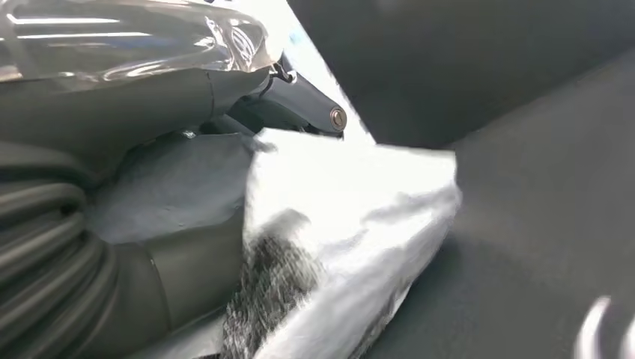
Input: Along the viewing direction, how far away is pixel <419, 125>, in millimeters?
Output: About 210 millimeters
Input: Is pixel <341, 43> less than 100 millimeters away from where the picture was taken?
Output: No
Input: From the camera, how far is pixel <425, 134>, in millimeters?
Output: About 211 millimeters
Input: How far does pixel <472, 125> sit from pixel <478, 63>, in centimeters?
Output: About 3.7 centimeters
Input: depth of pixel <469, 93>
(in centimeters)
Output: About 19.4 centimeters
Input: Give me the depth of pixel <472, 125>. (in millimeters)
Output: About 200 millimeters
